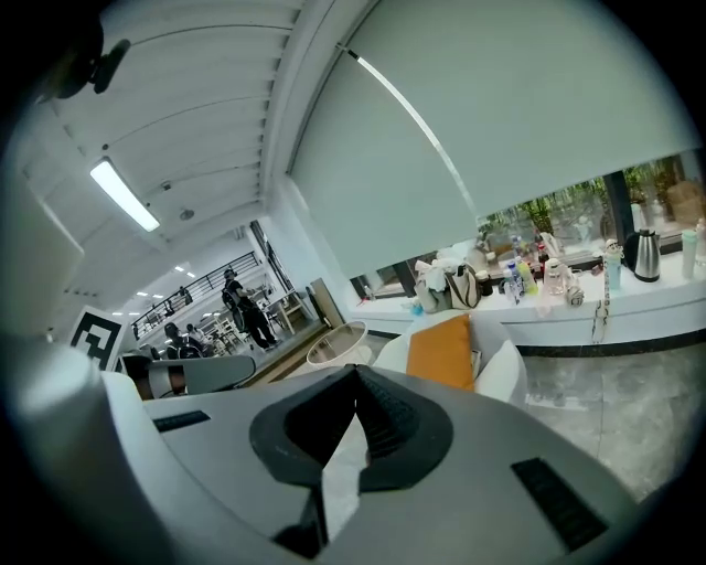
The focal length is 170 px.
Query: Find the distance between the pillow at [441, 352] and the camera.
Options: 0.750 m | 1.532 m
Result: 0.750 m
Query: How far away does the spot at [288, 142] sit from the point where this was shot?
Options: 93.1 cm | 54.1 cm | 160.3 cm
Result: 160.3 cm
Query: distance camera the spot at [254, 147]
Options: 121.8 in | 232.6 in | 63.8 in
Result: 63.8 in
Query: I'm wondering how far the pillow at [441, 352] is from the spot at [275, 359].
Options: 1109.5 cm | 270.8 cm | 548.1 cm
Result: 270.8 cm
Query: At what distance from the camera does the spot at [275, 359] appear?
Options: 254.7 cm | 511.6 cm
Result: 254.7 cm
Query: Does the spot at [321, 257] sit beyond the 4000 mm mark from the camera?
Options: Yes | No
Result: No
